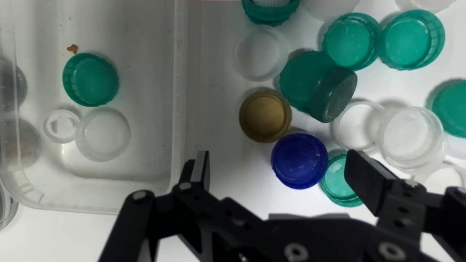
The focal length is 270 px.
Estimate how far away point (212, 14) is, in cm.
20.3
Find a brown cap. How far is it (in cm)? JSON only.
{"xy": [265, 116], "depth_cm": 20.7}
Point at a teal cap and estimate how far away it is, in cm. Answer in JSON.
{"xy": [338, 182], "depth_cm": 21.0}
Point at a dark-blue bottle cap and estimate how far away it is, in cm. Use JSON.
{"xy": [299, 161], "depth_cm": 20.2}
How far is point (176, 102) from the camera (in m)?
0.212
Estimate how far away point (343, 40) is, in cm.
19.6
